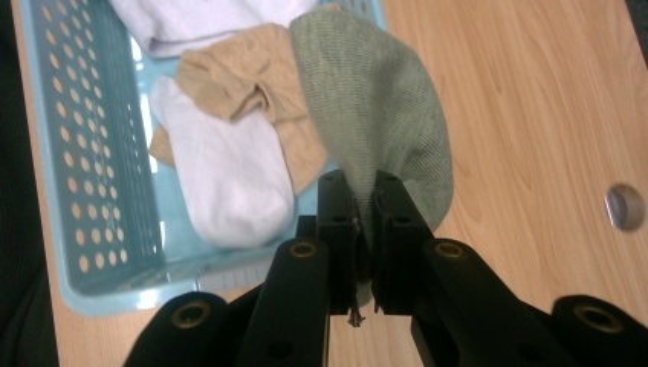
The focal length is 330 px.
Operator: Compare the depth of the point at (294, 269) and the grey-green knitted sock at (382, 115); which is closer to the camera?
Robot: The point at (294, 269).
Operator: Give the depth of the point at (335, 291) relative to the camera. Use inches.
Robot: 3.2 inches.
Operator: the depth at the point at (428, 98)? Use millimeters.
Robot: 124 millimeters.
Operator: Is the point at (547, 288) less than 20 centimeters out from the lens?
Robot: Nope.
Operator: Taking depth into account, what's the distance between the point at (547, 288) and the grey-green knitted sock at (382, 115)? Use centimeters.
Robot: 29.9 centimeters.
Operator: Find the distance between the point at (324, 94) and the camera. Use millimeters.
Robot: 95 millimeters.
